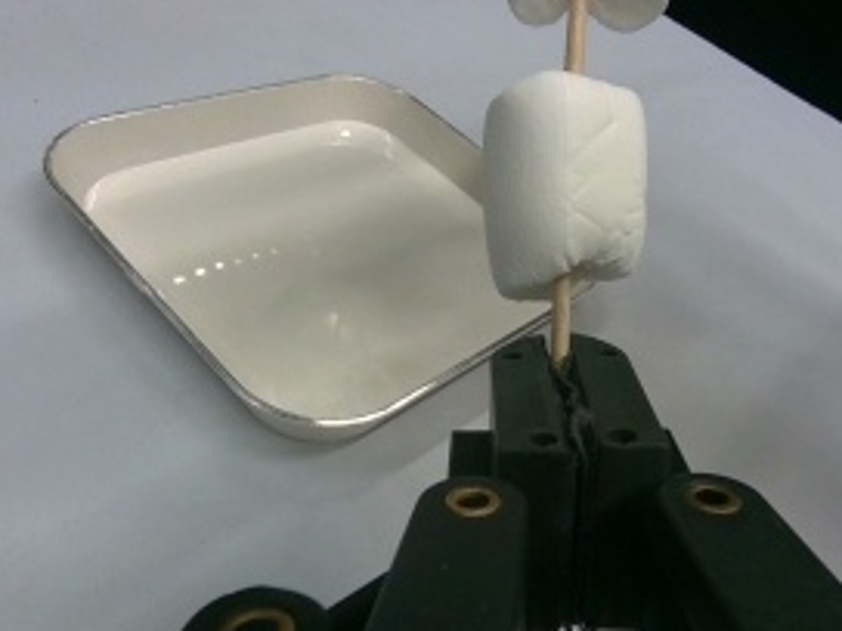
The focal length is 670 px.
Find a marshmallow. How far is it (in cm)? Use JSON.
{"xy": [568, 187], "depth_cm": 9.9}
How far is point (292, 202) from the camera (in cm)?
25.5
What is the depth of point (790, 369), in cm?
27.7
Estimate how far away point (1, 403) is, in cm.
17.4
